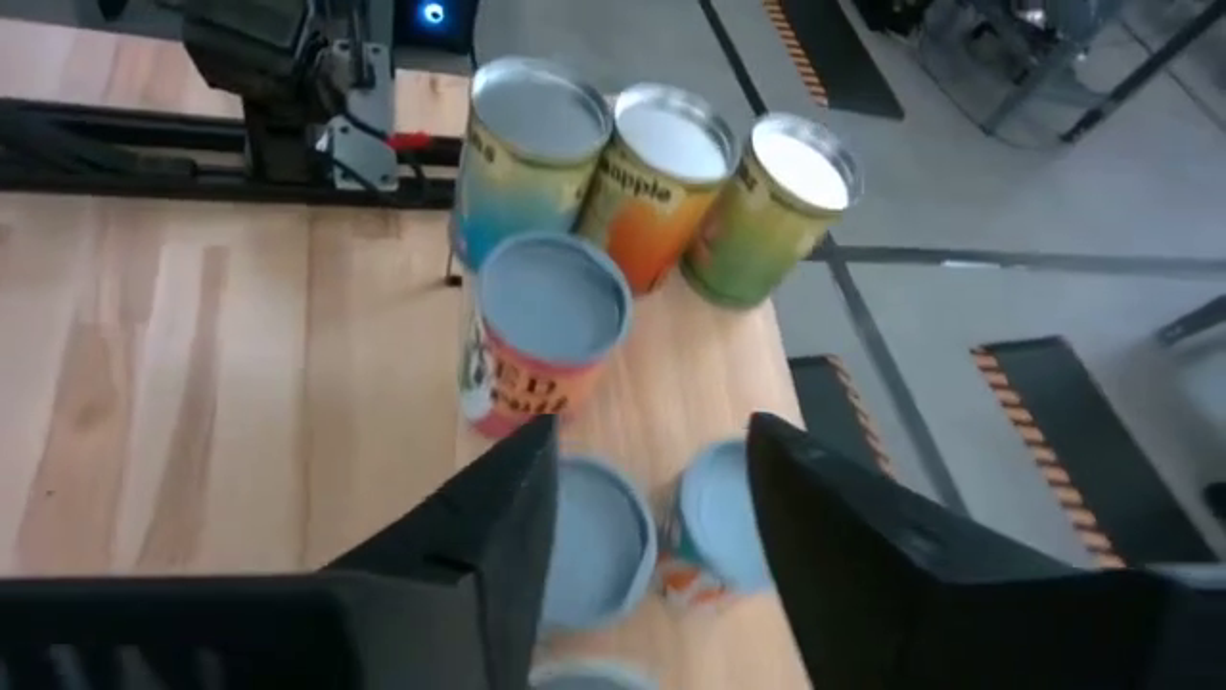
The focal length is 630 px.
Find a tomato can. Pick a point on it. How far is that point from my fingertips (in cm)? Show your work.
Where the fingertips would meet: at (668, 452), depth ≈ 10.9 cm
Tomato can: at (797, 183), depth ≈ 31.9 cm
Ahead = object depth − fingertip depth = 31.9 − 10.9 = 21.0 cm
Right of the fingertips ≈ 8.6 cm
Down from the fingertips ≈ -10.2 cm
Straight-line distance = √(ahead² + right² + down²) = √(21.0² + 8.6² + (-10.2)²) = 24.9 cm
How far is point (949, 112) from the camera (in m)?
2.83
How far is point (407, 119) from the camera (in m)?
0.58
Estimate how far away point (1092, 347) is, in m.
2.20
